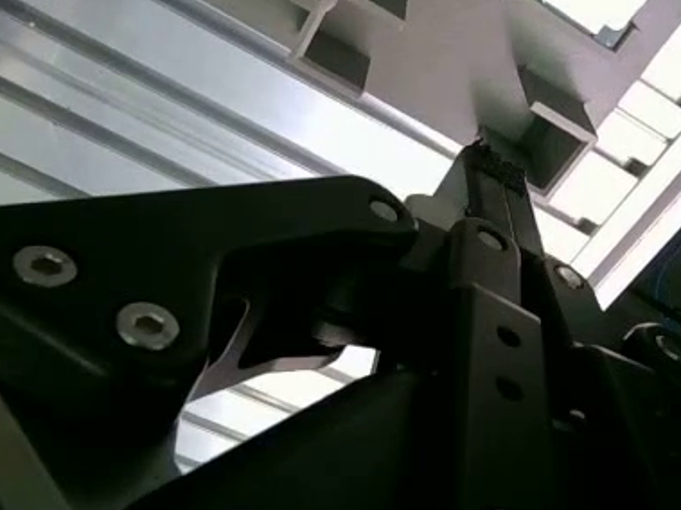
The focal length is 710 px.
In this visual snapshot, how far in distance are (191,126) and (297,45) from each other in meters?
0.095

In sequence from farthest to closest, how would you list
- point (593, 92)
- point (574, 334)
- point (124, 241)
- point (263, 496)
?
point (593, 92) → point (574, 334) → point (124, 241) → point (263, 496)

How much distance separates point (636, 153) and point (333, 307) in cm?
26.4

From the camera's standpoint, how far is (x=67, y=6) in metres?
0.322

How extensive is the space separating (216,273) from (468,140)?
25.8 centimetres

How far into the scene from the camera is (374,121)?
1.110 ft

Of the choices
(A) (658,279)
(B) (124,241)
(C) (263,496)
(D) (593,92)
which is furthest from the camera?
(A) (658,279)

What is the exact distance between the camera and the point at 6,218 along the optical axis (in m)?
0.085

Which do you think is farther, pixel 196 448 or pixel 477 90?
pixel 196 448

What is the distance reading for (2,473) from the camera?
0.081 m

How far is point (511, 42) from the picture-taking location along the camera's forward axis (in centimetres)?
30.3

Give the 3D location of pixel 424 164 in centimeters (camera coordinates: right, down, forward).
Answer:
(4.2, -4.5, 35.2)

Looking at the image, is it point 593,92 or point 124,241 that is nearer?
point 124,241

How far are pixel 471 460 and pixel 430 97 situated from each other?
0.267 metres

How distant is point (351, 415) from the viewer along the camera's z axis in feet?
0.269

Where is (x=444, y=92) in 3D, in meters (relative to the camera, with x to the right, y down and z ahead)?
(0.048, -0.074, 0.320)

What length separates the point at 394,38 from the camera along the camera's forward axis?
0.308 m

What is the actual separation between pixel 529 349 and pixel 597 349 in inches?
0.62

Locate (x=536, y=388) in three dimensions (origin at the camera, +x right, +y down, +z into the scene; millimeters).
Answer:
(25, 17, 88)

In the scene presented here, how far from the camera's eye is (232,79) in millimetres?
335

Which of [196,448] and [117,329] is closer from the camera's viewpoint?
[117,329]

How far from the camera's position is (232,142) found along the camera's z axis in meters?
0.356

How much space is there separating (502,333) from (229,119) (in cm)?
27.1
